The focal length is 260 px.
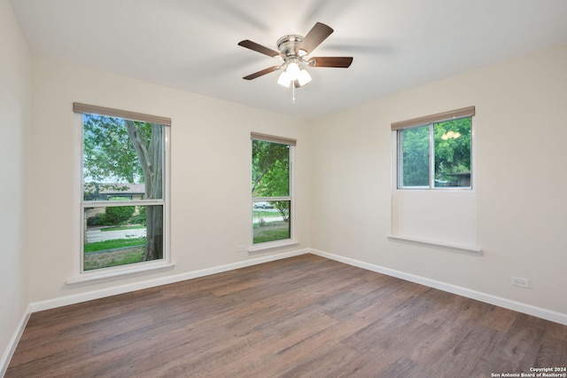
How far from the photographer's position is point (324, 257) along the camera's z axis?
182 inches

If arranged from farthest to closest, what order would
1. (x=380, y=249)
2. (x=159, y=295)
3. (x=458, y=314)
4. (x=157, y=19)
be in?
(x=380, y=249) > (x=159, y=295) > (x=458, y=314) > (x=157, y=19)

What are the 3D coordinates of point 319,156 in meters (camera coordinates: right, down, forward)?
(0.66, -0.59, 4.79)

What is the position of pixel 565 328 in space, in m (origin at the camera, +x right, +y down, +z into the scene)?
(2.46, 1.22, 2.27)

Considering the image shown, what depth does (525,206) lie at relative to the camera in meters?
2.57

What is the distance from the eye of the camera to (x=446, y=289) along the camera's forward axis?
312 cm

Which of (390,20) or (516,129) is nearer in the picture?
(390,20)

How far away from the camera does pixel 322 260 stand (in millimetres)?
4453

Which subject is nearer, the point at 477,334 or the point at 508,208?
the point at 477,334

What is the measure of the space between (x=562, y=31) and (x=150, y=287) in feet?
15.8

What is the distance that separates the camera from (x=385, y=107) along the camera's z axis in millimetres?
3719

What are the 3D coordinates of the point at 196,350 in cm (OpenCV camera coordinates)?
(-67, 124, 201)

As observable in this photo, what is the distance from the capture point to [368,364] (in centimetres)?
185

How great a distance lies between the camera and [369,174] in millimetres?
3936

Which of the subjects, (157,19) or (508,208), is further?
(508,208)

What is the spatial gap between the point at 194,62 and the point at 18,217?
210 centimetres

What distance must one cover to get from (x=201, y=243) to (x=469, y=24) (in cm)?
371

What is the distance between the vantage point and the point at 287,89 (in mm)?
3436

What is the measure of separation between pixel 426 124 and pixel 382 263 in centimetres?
200

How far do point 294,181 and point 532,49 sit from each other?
3.35 m

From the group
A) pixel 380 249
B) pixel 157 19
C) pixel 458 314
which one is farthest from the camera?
pixel 380 249

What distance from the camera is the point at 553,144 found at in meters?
2.42

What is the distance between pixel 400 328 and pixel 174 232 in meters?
2.78
